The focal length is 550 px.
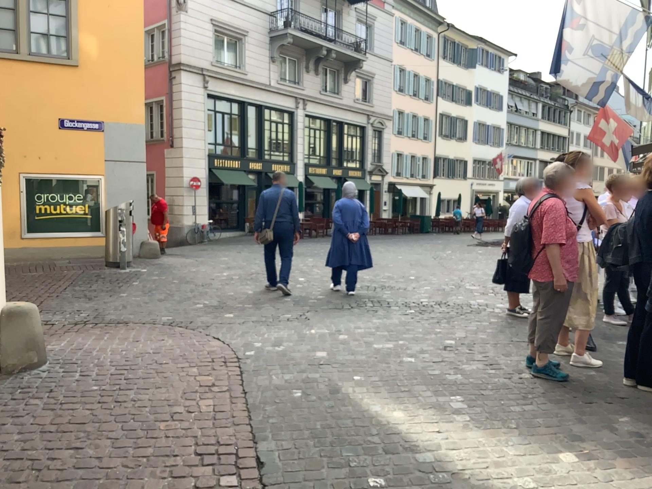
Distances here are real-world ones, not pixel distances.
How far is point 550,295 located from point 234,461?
2501 mm

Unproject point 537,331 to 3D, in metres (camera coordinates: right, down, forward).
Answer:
(1.61, 0.64, 4.06)

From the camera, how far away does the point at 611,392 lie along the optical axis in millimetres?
3670

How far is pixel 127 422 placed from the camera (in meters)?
3.23

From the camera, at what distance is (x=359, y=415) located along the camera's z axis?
3.37m

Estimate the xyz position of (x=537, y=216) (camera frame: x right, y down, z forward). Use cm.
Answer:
(157, -20, 395)

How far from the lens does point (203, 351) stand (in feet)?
15.3

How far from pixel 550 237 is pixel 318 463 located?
228 cm

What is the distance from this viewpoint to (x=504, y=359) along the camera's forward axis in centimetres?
435

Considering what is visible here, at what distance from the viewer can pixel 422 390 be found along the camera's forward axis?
148 inches

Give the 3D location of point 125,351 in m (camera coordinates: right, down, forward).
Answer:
(-1.64, 0.89, 4.57)

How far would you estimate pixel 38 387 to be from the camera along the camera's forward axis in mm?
3723

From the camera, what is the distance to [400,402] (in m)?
3.54

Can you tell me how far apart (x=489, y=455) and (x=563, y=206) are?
1.92m

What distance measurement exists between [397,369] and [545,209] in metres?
1.60

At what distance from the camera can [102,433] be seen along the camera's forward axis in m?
3.08
